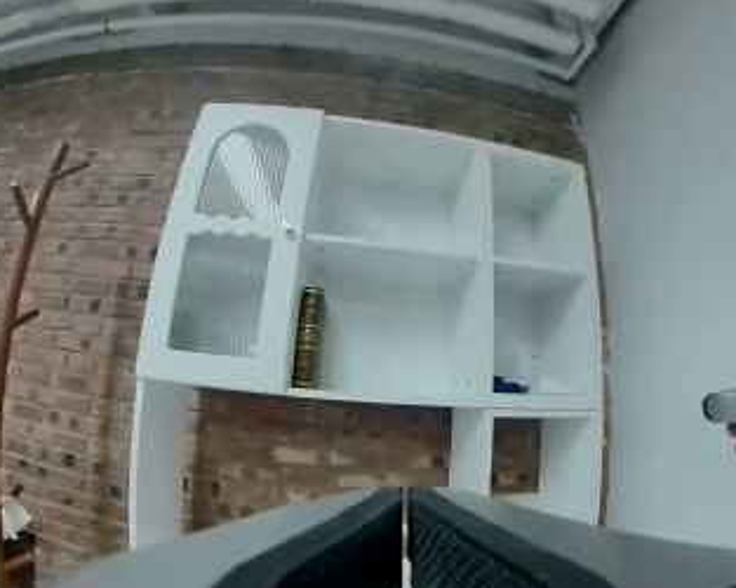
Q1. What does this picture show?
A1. It shows a mostly empty white shelving unit against a wall, seen from a camera with dark gripper jaws at the bottom edge.

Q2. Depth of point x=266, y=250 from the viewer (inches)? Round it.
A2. Maybe 28 inches.

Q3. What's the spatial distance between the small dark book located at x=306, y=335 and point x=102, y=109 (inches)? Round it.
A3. It's about 50 inches.

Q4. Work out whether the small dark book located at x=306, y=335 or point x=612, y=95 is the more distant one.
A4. Point x=612, y=95 is the farther one.

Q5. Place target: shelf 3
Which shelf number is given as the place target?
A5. Shelf 3

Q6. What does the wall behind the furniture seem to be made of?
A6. It seems to be made of brick.

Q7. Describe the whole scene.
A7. A white cabinet with open shelves and a ribbed glass door stands against a brick wall, holding a dark book with gold details and a small dark blue item. A brown wooden stand with branching pegs is on the left, and a plain pale wall is on the right. White pipes run along the top, and dark gripper jaws show at the bottom.

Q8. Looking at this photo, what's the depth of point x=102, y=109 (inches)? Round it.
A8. It's about 45 inches away.

